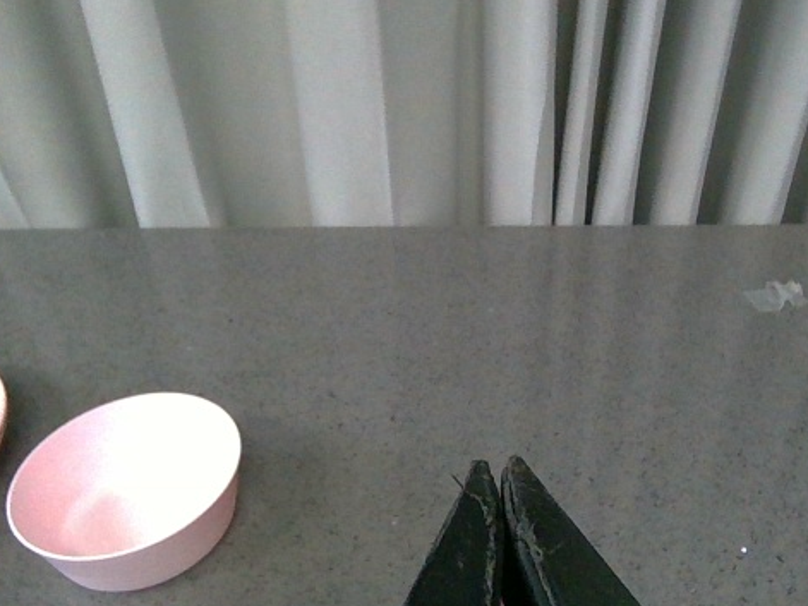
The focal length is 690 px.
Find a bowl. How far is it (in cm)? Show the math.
Pixel: (124, 496)
Opposite edges: (9, 491), (235, 491)
Size in pixels = 235 - 9 = 226 px
Physical size ≈ 11.7 cm
Distance from the camera = focal length · physical size / size in pixels = 690 · 11.7 / 226 = 35.7 cm
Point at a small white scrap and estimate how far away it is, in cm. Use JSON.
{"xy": [769, 299], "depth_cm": 58.0}
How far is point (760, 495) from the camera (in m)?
0.397
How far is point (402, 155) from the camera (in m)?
0.646
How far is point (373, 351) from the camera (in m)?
0.519
